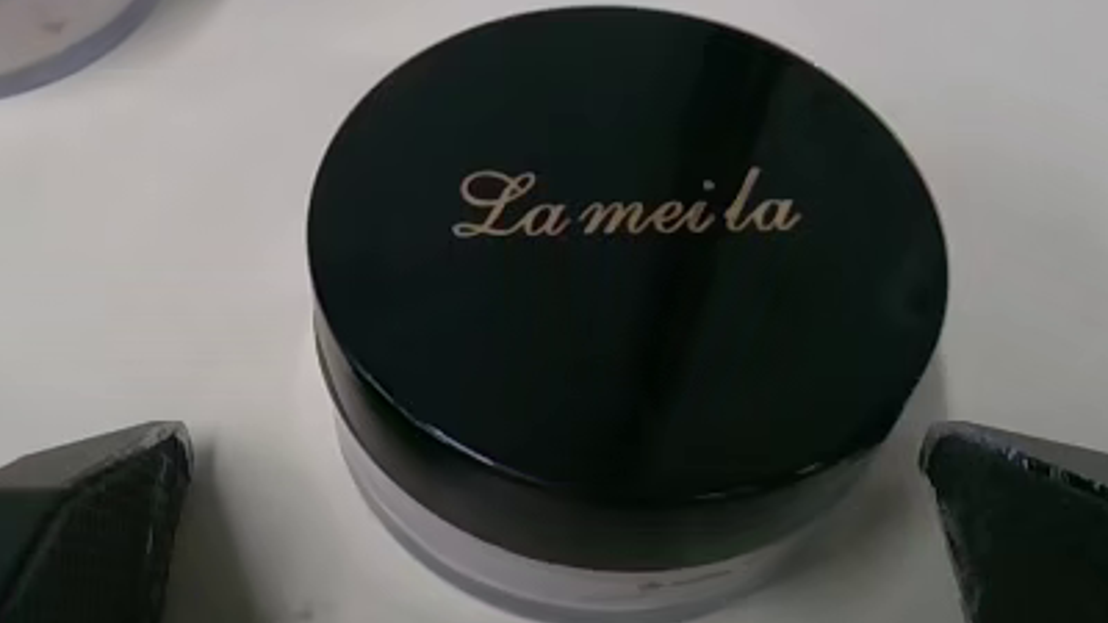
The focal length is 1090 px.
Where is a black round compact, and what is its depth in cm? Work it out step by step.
Pixel: (630, 258)
Opposite edges: (317, 315), (943, 315)
Span in the image = 943 − 317 = 626 px
Physical span ≈ 5.0 cm
Distance = focal length × physical span / span in the image = 1090 × 5.0 / 626 = 8.7 cm
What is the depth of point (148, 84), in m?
0.144
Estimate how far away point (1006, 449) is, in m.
0.085
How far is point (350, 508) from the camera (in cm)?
11.1
